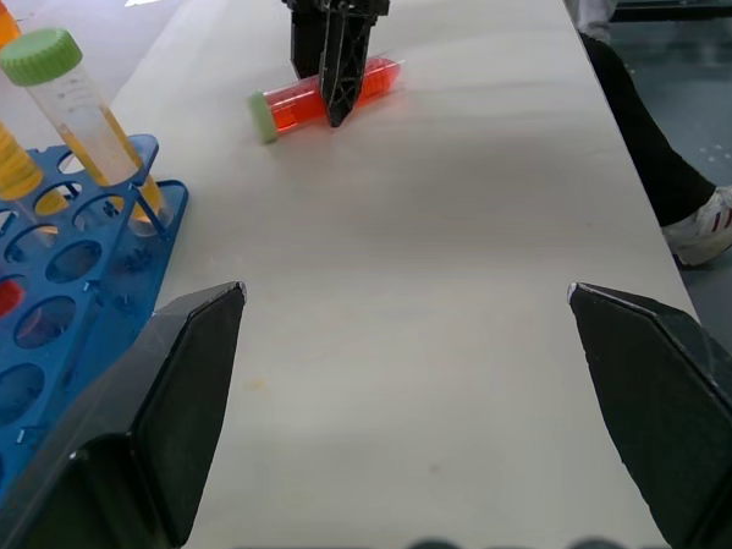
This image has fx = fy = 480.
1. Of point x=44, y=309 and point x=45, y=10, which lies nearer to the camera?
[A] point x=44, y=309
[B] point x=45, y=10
A
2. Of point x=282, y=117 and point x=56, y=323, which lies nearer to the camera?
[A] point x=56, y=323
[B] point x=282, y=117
A
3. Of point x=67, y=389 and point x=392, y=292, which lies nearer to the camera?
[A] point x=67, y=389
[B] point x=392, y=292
A
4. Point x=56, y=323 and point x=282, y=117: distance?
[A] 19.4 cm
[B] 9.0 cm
A
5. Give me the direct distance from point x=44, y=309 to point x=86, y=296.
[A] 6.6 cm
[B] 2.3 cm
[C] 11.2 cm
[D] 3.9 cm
B
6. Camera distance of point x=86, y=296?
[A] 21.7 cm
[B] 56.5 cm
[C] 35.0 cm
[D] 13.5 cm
A
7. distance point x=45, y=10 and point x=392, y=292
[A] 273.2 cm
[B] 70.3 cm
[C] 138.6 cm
B
